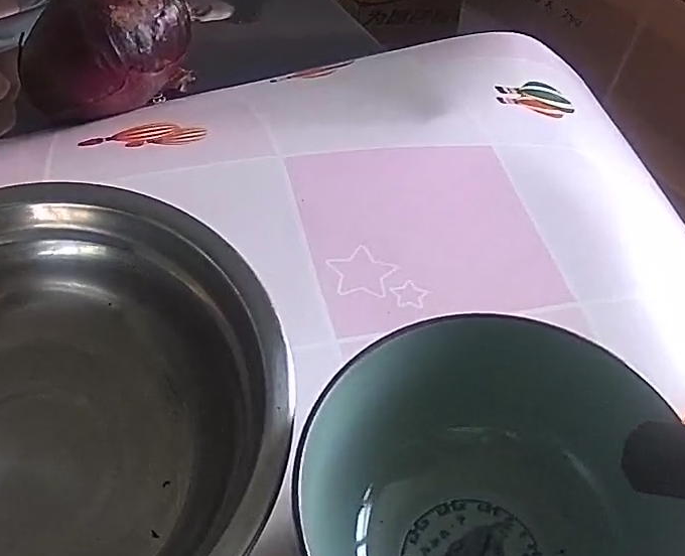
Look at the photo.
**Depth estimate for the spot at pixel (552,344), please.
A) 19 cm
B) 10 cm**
A)

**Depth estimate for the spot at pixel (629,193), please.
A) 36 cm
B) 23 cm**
A)

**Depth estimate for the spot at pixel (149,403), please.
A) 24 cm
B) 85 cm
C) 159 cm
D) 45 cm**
A)

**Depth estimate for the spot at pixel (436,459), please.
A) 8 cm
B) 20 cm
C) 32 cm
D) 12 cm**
B)

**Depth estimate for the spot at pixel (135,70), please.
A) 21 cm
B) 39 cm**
B)

